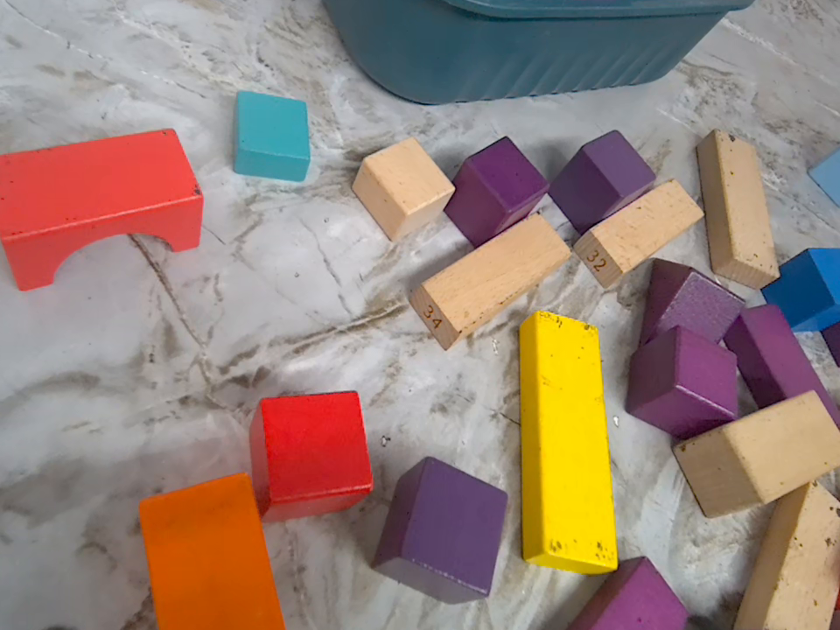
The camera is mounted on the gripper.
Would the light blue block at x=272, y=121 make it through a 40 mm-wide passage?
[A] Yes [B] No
A
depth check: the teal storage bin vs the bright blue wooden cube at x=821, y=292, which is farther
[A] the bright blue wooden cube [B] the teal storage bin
A
